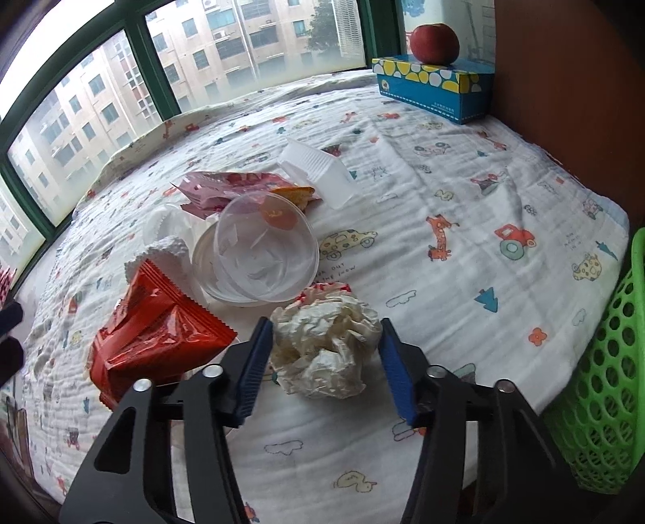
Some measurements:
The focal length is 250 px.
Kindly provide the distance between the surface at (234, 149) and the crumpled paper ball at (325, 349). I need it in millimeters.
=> Roughly 379 mm.
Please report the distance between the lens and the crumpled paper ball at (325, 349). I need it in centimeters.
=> Roughly 10.1 cm.
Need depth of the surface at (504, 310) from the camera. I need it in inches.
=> Roughly 5.1 in.
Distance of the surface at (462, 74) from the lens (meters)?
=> Roughly 0.234 m.
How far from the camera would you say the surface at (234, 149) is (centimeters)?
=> Roughly 36.8 cm.
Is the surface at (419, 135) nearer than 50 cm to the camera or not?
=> Yep.
